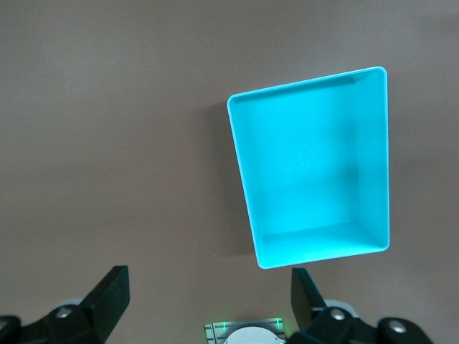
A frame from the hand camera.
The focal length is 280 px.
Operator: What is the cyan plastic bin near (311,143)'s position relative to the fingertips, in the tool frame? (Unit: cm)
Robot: Right: 17.1cm, up: 7.3cm, forward: 38.7cm.
